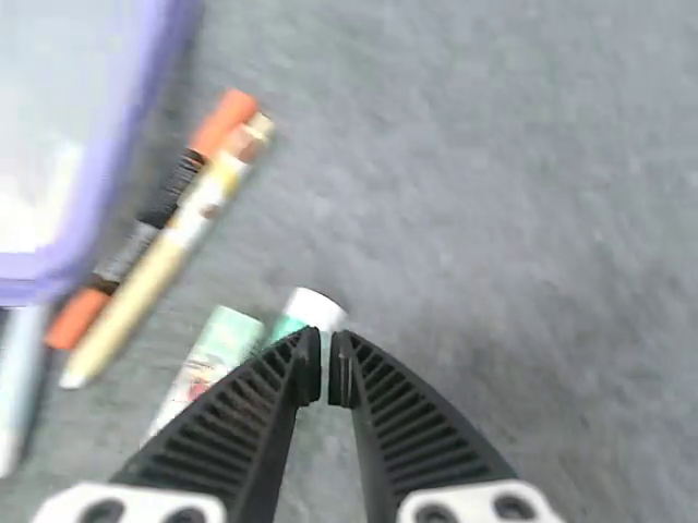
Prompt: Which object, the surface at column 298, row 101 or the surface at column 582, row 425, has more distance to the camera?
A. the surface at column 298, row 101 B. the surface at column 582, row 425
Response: A

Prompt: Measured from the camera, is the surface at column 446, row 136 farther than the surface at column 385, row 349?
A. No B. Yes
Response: B

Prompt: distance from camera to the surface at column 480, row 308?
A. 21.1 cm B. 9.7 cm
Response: A

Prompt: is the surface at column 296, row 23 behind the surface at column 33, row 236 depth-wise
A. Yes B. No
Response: A

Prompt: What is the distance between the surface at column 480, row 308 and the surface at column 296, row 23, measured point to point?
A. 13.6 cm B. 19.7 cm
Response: B

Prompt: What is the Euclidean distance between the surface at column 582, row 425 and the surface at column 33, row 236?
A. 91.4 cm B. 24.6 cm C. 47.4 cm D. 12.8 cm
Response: B

